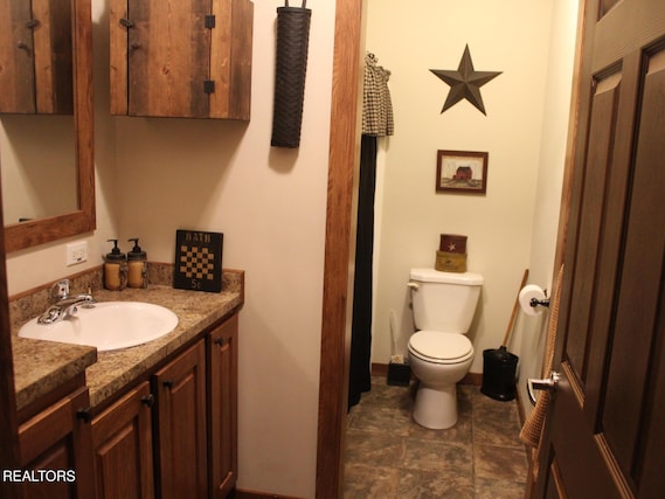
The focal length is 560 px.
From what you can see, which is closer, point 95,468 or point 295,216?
point 95,468

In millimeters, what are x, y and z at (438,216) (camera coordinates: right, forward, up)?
(678, 3542, 209)

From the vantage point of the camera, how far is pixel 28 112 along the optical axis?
1742 mm

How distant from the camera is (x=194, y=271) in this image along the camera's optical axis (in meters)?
2.22

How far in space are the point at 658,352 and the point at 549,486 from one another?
2.36ft

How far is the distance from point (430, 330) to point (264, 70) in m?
2.02

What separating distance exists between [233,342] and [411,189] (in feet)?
5.79

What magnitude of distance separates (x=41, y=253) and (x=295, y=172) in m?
0.91

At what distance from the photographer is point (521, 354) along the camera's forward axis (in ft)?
11.1

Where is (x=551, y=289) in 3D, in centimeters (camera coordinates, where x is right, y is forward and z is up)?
(98, 248, -18)

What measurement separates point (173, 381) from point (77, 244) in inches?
25.5

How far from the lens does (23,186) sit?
1.73 meters

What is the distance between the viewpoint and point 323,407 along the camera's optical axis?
224 cm

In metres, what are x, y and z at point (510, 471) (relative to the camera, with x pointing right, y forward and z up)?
(0.88, 2.74, -1.10)

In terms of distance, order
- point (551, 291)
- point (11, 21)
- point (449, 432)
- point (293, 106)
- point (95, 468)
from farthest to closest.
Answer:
point (449, 432), point (551, 291), point (293, 106), point (11, 21), point (95, 468)

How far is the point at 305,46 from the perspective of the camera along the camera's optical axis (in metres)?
2.00

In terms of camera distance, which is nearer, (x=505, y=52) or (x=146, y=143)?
(x=146, y=143)

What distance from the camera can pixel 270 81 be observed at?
2.06 m

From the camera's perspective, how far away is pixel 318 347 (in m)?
2.21

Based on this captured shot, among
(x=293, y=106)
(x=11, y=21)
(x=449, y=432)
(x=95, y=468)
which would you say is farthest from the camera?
(x=449, y=432)

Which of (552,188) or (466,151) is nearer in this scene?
(552,188)

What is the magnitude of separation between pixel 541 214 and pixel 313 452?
1.80 m

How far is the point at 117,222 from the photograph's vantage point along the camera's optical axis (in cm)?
227
